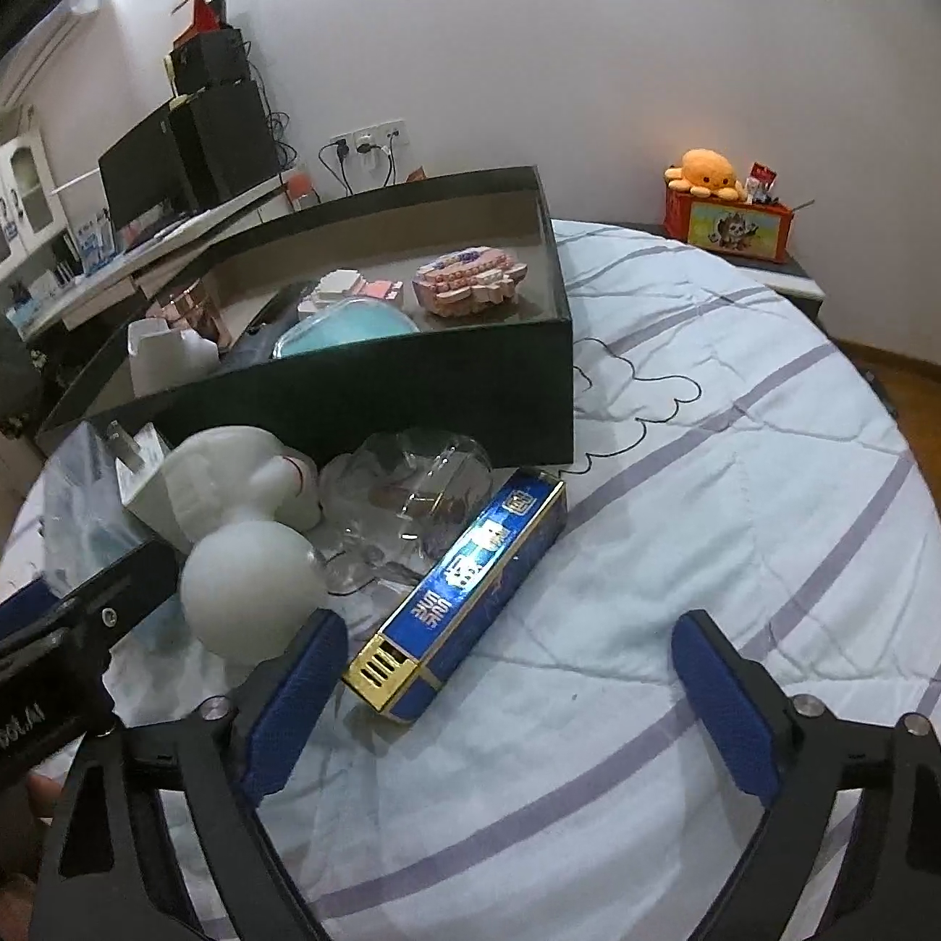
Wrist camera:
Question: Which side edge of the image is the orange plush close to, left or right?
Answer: Right.

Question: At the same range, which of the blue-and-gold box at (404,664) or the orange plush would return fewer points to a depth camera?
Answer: The blue-and-gold box.

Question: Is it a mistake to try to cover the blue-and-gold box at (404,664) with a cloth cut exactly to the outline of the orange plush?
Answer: No.

